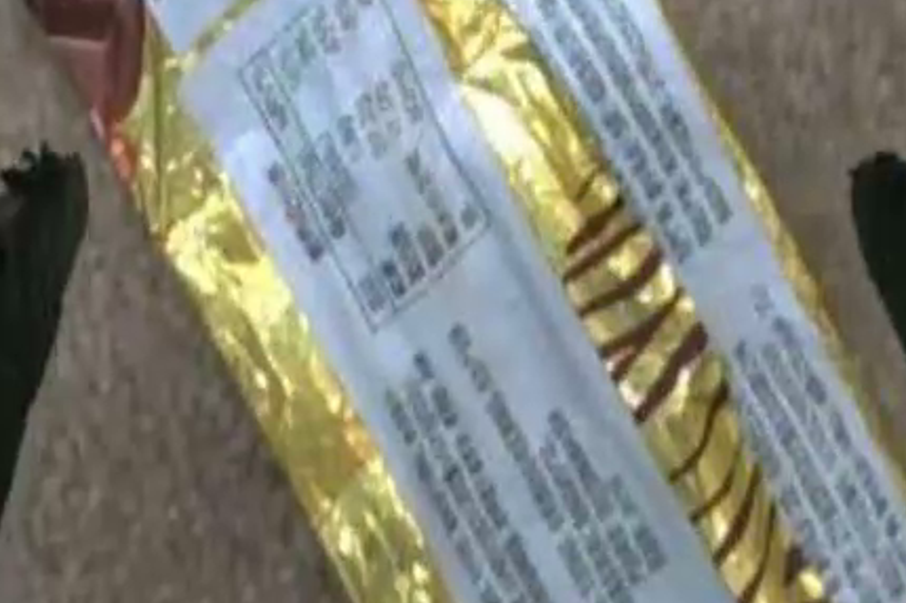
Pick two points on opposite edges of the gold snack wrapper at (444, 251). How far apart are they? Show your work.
True span ≈ 7.5 cm
Opposite edges: (231, 365), (713, 110)
Span in pixels = √((713 − 231)² + (365 − 110)²) = 545 px
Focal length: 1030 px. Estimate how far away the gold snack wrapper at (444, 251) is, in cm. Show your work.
Distance from the camera = focal length × true span / span in pixels = 1030 × 7.5 / 545 = 14.2 cm
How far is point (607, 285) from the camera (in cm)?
14.7
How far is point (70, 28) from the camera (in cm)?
15.0
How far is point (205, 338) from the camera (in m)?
0.151
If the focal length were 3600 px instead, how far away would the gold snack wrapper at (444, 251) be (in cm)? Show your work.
Distance from the camera = focal length × true span / span in pixels = 3600 × 7.5 / 545 = 49.5 cm
